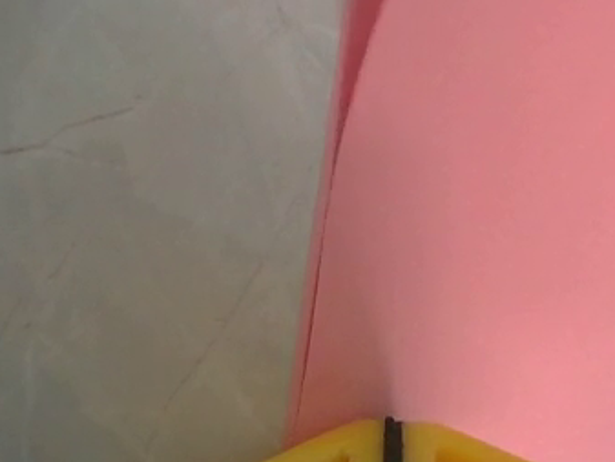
please estimate depth for the spot at x=398, y=143
Answer: Approximately 82 millimeters.
In this image, which is closer: the spot at x=86, y=112 or the spot at x=577, y=234?
Answer: I'd say the spot at x=86, y=112.
Distance, the spot at x=174, y=375 to the spot at x=577, y=234?
Answer: Roughly 61 millimeters in a straight line.
Can you tell how far the spot at x=285, y=388 is from the camera?
Answer: It's roughly 85 millimeters from the lens.
Distance of the spot at x=174, y=375 from the lens?
Answer: It's 77 millimeters away.
what is distance of the spot at x=154, y=68 to the camera
Answer: About 67 millimeters from the camera.
